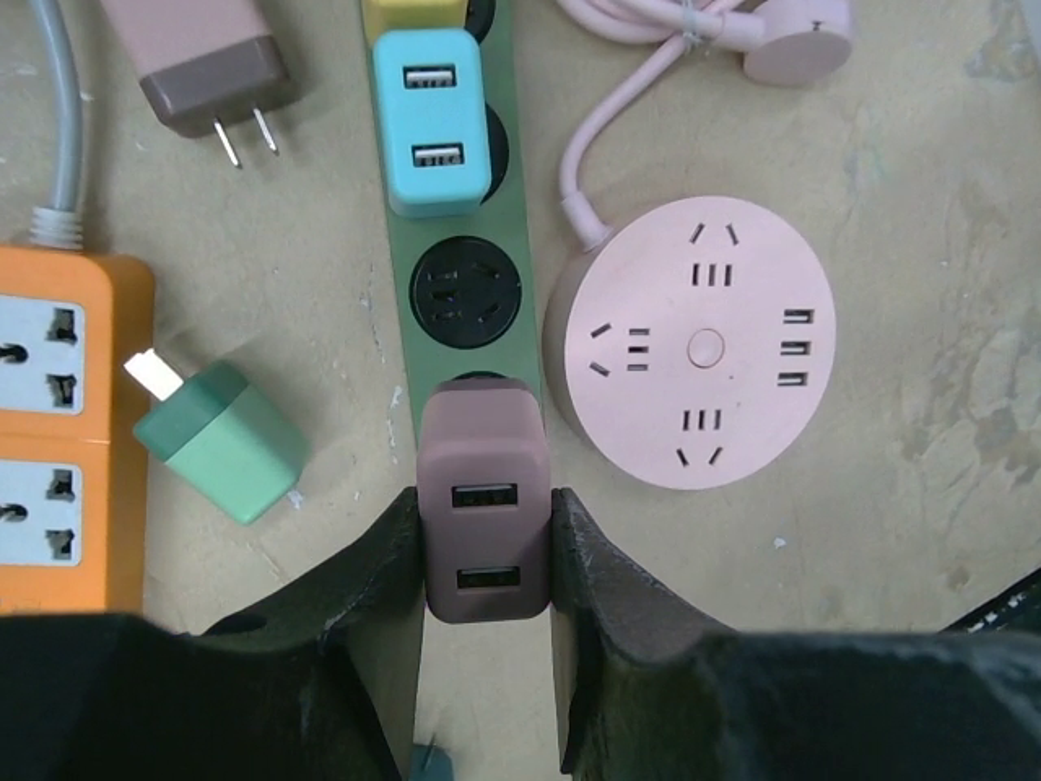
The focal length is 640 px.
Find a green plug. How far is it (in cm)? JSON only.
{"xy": [215, 430], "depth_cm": 18.9}
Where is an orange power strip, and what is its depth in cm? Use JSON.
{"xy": [74, 309], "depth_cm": 18.4}
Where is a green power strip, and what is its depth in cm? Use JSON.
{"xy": [500, 220], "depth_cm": 20.7}
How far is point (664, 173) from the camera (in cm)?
24.4
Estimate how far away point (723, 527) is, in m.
0.282
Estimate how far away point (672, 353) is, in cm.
22.9
